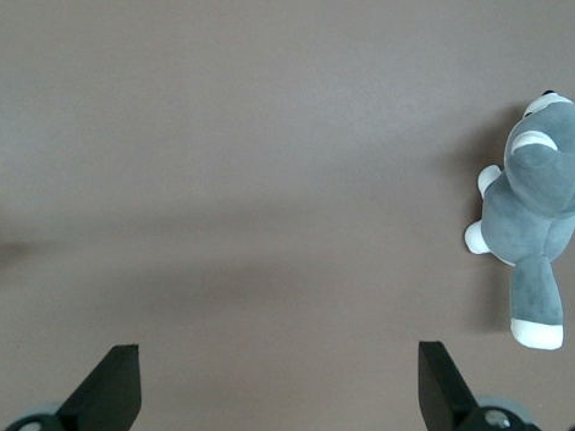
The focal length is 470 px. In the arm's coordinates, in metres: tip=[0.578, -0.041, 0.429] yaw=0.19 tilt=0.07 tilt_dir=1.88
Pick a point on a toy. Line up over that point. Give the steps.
Toy: pixel (569, 156)
Spot straight below the gripper: (302, 208)
Offset right in the picture ≈ 0.260 m
Offset up in the picture ≈ 0.063 m
Picture right, in the arm's axes = (cos(yaw), sin(yaw)) = (cos(0.19), sin(0.19)) = (0.982, 0.189)
Picture up, in the arm's axes = (-sin(yaw), cos(yaw)) = (-0.189, 0.982)
Move = offset right * picture right + offset up * picture up = 0.260 * (0.982, 0.189) + 0.063 * (-0.189, 0.982) = (0.243, 0.111) m
Goal = tip + move = (0.578, -0.041) + (0.243, 0.111) = (0.821, 0.070) m
Length of the move = sqrt(0.243^2 + 0.111^2) = 0.267 m
Lined up already (within 0.02 m)? 0.267 >= 0.02, so no
